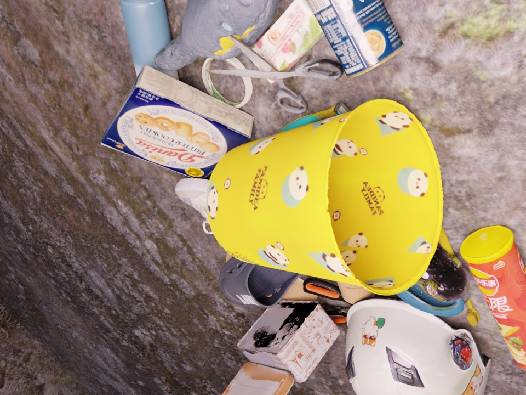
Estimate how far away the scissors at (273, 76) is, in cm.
65.1
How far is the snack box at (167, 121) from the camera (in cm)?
79.9
